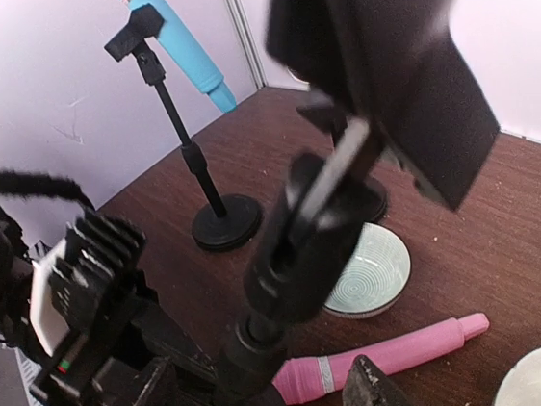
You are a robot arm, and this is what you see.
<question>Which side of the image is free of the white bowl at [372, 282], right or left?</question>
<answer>left</answer>
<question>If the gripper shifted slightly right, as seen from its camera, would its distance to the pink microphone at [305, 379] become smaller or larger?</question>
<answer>smaller</answer>
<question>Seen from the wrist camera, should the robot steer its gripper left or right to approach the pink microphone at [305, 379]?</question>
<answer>right</answer>
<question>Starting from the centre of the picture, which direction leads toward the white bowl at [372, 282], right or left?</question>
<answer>right</answer>
